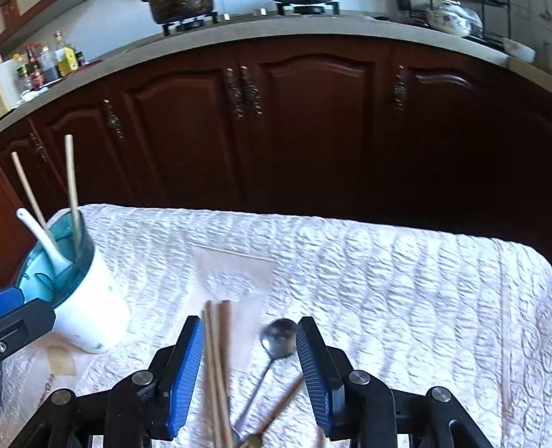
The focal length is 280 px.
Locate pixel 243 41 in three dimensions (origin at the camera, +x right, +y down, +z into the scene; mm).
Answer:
(-67, -463, 593)

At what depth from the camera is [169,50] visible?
590 millimetres

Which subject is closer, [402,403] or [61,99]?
[402,403]

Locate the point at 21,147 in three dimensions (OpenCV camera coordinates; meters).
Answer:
(-1.008, -0.358, 0.756)

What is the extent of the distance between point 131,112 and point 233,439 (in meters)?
0.853

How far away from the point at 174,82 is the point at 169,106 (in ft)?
0.256

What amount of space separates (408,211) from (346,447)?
85.4 cm

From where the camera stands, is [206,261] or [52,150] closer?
[206,261]

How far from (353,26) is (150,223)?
63.0cm

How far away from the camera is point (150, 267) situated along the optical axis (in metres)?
0.347

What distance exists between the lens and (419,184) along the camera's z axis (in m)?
0.825

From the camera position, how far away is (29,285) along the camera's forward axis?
8.90 inches

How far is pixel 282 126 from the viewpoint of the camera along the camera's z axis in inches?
29.68

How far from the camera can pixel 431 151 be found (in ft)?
2.453

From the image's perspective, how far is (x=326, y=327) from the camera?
0.280 m

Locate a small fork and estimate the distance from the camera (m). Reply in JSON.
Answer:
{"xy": [250, 442], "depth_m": 0.194}

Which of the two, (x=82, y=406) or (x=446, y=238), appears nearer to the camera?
(x=82, y=406)

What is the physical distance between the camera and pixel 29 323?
0.291 ft
